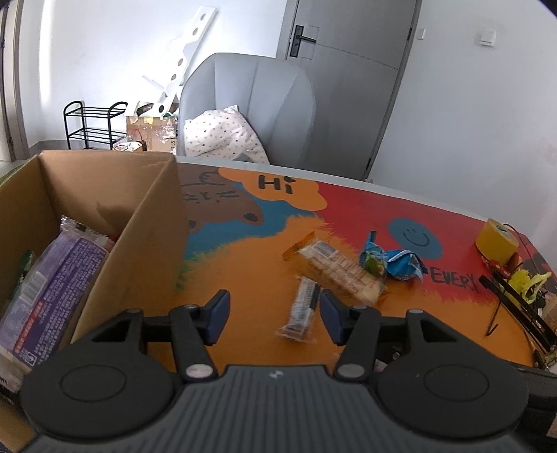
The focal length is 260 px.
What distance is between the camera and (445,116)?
98.3 cm

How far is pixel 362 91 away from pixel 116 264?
1878 mm

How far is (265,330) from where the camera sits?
0.197 metres

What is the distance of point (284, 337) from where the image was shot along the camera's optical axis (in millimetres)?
194

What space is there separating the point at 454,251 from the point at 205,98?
2.784 ft

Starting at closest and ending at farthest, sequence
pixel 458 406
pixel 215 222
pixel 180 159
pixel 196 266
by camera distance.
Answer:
pixel 458 406
pixel 196 266
pixel 215 222
pixel 180 159

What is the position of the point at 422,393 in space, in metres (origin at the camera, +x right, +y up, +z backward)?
(0.035, -0.037, -0.045)

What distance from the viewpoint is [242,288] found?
0.737 ft

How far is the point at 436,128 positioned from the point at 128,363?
57.34 inches

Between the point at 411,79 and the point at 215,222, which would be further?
the point at 411,79

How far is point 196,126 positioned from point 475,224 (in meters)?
0.795

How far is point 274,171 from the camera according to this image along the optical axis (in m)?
0.402

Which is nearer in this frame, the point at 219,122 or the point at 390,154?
the point at 219,122

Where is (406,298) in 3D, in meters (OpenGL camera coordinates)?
(0.139, -0.069, -0.244)

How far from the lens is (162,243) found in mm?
157

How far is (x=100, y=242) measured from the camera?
0.168 meters

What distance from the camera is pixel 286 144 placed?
849 mm

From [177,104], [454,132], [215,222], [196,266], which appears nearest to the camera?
[196,266]

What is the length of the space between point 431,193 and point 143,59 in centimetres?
203.6

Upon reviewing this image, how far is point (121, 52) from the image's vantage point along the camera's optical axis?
4.307ft

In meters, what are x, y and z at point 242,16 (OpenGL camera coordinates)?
(-0.209, 1.404, -1.226)

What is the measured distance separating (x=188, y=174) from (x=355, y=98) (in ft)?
5.380

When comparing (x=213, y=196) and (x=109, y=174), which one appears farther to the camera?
(x=213, y=196)
